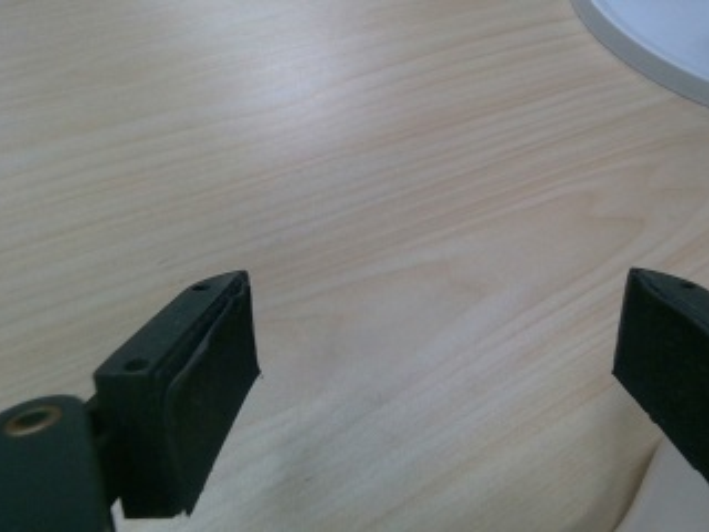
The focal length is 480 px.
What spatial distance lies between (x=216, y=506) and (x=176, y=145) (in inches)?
5.59

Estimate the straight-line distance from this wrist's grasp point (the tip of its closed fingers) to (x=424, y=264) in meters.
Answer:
0.066

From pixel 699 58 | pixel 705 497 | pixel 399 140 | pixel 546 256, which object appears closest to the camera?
pixel 705 497

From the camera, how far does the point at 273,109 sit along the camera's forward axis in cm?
21.9

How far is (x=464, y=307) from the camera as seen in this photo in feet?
0.549

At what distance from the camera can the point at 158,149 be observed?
204mm

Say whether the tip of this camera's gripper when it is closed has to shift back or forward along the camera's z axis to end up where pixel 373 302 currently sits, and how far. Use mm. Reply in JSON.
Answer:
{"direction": "forward", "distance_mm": 56}

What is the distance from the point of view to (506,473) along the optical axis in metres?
0.138

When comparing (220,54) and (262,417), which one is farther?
(220,54)

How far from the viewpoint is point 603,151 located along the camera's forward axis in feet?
0.690

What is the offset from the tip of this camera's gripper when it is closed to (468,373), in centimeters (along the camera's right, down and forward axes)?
(1.9, 2.9, 4.3)

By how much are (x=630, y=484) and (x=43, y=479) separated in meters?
0.148

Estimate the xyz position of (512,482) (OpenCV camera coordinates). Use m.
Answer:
(0.046, 0.063, 0.137)

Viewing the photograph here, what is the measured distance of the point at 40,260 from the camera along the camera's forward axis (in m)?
0.175

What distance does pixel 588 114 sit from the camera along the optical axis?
223 mm

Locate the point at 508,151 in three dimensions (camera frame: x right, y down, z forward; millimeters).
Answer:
(69, -51, 209)

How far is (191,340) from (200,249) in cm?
10.8

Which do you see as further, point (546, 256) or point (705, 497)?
point (546, 256)

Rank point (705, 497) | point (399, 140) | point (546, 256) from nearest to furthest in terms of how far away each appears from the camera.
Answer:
point (705, 497) → point (546, 256) → point (399, 140)

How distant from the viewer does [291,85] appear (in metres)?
0.228

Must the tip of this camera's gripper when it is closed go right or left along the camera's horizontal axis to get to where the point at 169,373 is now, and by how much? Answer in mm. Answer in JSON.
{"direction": "left", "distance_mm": 44}

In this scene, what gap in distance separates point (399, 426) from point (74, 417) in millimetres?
99

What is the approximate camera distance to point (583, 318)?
0.543 feet

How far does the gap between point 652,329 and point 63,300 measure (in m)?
0.173

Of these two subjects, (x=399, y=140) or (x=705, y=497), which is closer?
(x=705, y=497)

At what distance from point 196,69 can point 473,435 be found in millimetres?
203

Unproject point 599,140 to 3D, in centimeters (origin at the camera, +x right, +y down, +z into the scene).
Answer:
(11.4, -5.8, 21.4)
